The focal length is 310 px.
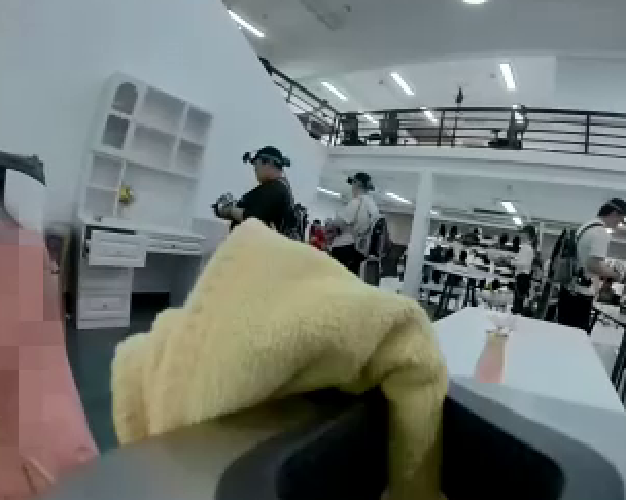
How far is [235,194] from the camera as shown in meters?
3.41

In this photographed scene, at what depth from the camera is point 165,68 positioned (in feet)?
8.15

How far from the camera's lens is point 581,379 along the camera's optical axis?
1.800 ft

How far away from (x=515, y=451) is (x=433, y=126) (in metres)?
6.46

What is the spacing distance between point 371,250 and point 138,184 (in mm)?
2099

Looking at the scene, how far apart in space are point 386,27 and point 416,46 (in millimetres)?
819

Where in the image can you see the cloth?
(283, 346)

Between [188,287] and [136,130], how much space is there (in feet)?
4.58

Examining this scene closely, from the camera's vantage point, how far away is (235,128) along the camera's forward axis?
3231 mm

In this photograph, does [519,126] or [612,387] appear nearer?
[612,387]

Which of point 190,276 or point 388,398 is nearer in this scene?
point 388,398

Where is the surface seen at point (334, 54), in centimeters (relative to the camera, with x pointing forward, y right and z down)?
(655.8, 28.8, -455.6)

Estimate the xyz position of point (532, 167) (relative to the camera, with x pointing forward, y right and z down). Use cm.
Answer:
(402.2, 345.7, -133.8)

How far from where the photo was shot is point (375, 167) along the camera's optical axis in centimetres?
591.1

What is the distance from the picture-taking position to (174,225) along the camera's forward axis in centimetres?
289.0

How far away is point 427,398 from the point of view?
0.277 ft

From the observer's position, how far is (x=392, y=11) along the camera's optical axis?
5.23m

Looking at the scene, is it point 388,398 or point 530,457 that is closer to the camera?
point 530,457
